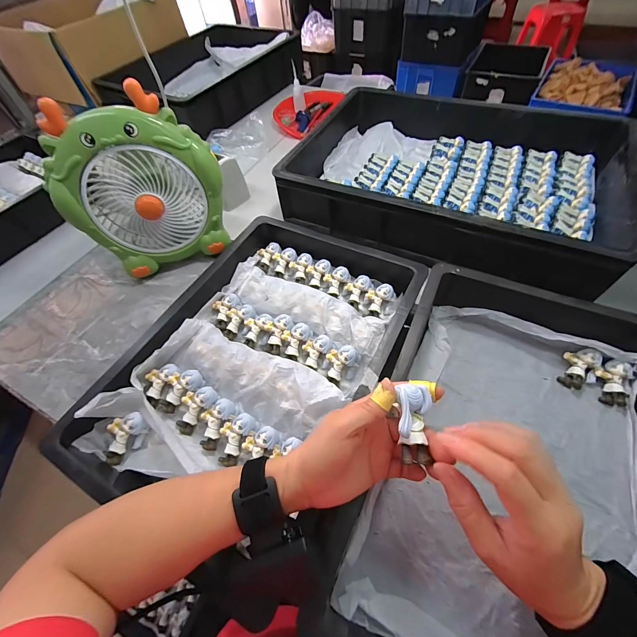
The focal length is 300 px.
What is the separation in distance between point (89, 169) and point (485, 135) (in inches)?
30.76

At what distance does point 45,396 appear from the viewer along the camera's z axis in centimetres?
51.3

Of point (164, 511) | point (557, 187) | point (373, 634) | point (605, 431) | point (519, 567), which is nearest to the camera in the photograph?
point (519, 567)

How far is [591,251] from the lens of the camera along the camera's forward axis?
1.337ft

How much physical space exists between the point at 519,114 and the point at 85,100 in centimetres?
126.3

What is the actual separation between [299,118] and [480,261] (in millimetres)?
709

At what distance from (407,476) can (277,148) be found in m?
0.886

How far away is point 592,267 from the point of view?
42.6cm

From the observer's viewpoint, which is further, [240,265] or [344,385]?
[240,265]

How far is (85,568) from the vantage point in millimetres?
220

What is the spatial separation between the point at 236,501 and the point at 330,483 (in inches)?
2.94

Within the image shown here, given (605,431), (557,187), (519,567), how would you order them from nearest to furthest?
(519,567), (605,431), (557,187)

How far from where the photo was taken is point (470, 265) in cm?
50.8

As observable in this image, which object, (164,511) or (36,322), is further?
(36,322)

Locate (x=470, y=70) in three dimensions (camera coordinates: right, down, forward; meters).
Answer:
(0.871, -1.419, 1.716)

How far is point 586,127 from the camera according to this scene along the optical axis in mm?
589

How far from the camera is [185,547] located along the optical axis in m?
0.238

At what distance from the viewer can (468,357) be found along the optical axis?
0.455 metres

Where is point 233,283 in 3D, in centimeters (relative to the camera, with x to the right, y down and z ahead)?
(-14.2, -5.9, 50.3)

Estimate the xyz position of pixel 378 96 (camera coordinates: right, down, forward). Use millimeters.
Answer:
(144, -533, 719)

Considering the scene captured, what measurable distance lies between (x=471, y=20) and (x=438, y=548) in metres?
2.285

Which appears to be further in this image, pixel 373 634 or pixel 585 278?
pixel 585 278

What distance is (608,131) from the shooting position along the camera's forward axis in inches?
22.76
